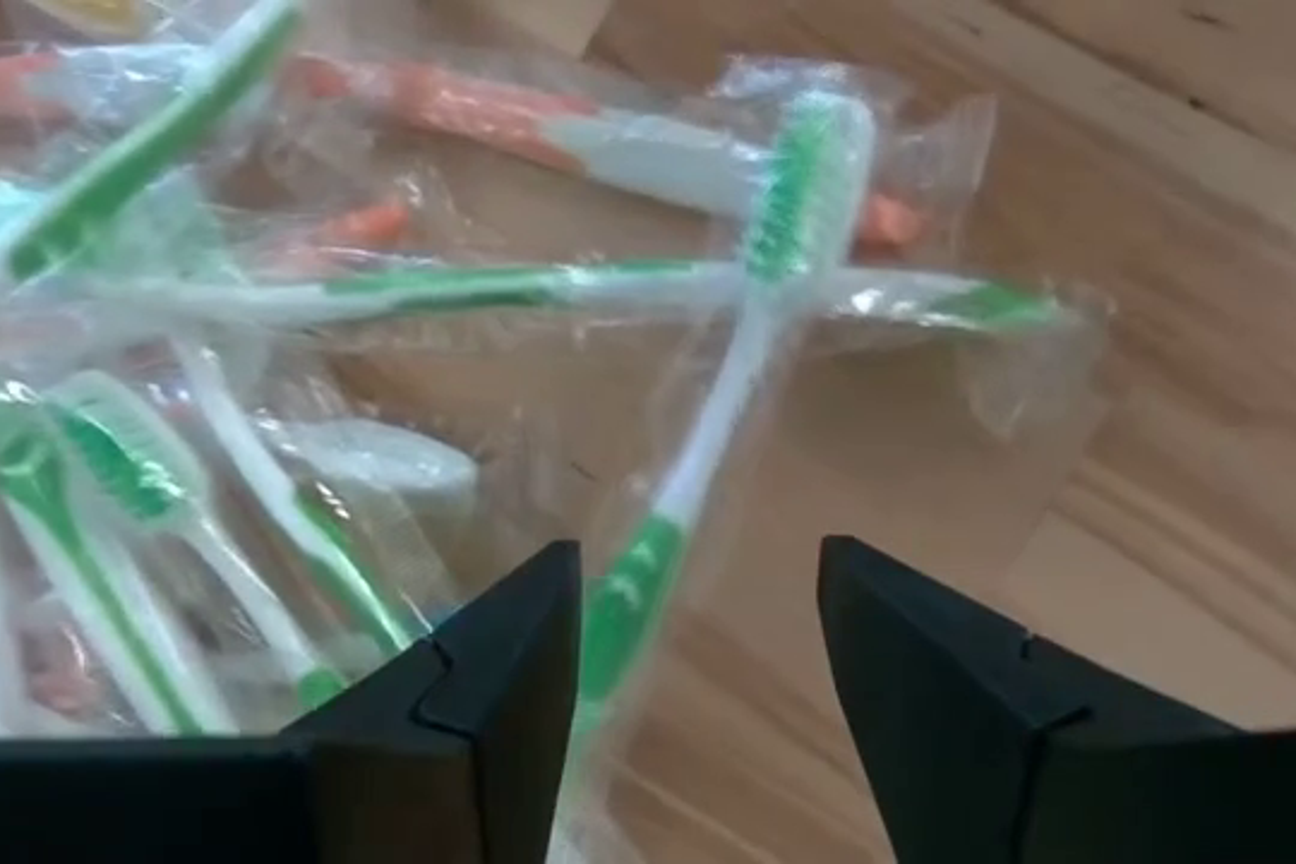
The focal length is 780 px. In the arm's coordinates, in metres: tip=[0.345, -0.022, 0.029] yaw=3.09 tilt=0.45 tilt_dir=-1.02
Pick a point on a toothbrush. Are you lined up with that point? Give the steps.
Toothbrush: at (140, 464)
Where the gripper would land: (746, 535)
Gap right in the picture ≈ -0.097 m
Gap up in the picture ≈ 0.012 m
Picture right, in the arm's axes = (cos(yaw), sin(yaw)) = (cos(3.09), sin(3.09)) = (-0.999, 0.052)
Picture up, in the arm's axes = (-sin(yaw), cos(yaw)) = (-0.052, -0.999)
Move = gap right × picture right + gap up × picture up = -0.097 × (-0.999, 0.052) + 0.012 × (-0.052, -0.999) = (0.096, -0.017) m
Goal = tip + move = (0.345, -0.022) + (0.096, -0.017) = (0.441, -0.039) m
Length of the move = √(0.096² + (-0.017)²) = 0.097 m
Lined up (within 0.02 m)? 0.097 ≥ 0.02, so no
